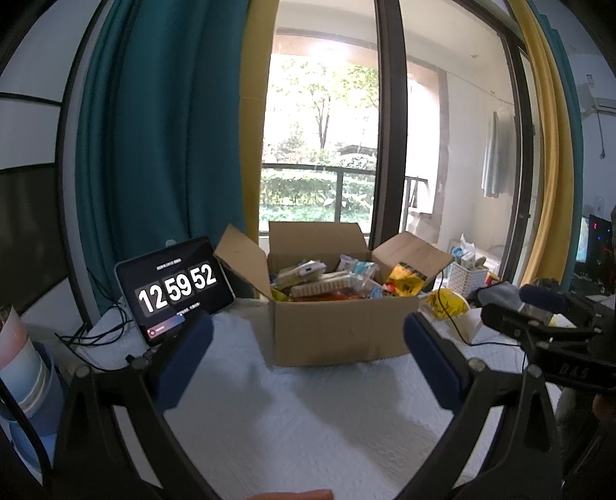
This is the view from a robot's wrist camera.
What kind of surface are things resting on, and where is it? They are on a pale, whitish tabletop in a room beside large windows with curtains.
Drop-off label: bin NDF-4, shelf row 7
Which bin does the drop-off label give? Bin NDF-4
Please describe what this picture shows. An open cardboard box full of assorted packaged items sits on a pale table between a screen showing a clock and a dark robot arm, with curtained windows behind.
From where this photo was taken, how far away is the spot at x=173, y=397? about 6.7 cm
I want to know how far the spot at x=221, y=340 is from the camera. about 42.7 cm
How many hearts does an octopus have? Three hearts
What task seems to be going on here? Robot arms seem to be set up to pick items out of a filled cardboard box or pack them into it.
